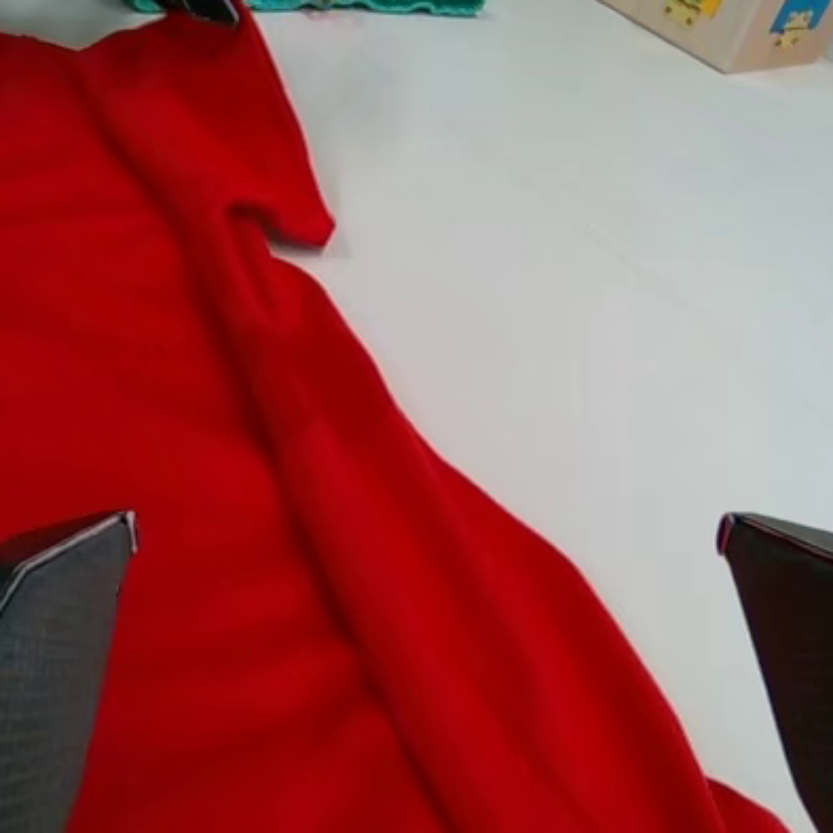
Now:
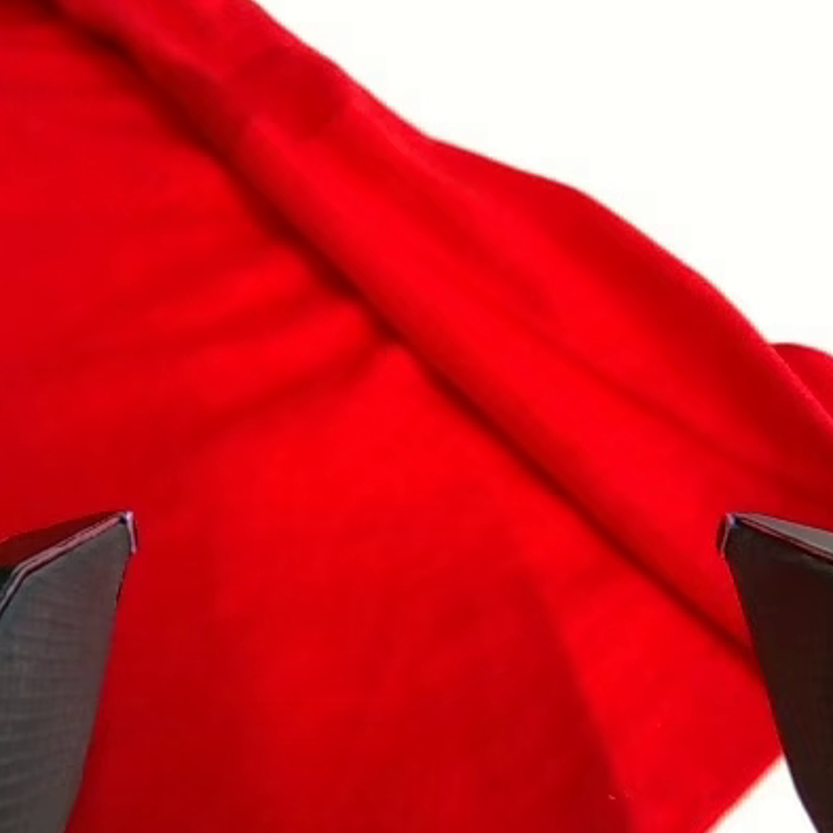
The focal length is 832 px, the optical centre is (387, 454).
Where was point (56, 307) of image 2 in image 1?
hidden
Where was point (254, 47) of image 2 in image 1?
[313, 329]
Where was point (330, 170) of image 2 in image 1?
[358, 487]
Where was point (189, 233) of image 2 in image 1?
[214, 534]
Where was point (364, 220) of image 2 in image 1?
[379, 555]
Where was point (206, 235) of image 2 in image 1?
[229, 540]
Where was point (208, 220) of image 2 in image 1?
[234, 522]
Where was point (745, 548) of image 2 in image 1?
on the gripper
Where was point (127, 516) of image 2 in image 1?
on the gripper
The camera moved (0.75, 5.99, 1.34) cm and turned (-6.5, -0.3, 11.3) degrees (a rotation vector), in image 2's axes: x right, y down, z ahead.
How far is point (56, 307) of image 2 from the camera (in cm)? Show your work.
Same point in image 1: hidden, so can't triangulate
Depth by eye ≈ 18.3 cm
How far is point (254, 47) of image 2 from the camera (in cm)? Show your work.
Same point in image 1: (313, 329)
Lens distortion: small
Without the rotation = (313, 329) rotated by (6.5, 0.3, -11.3) degrees = (283, 248)
Shift in y = 248 − 47 = 201 px
Pixels from centre = 248 − 454 = -206 px
Depth = (focal length × move down − pixels from centre × move ahead) / shift = (832 × 5.99 − (-206) × 1.34) / 201 = (4983.68 − (-276.04)) / 201 = 5259.72 / 201 = 26.2 cm
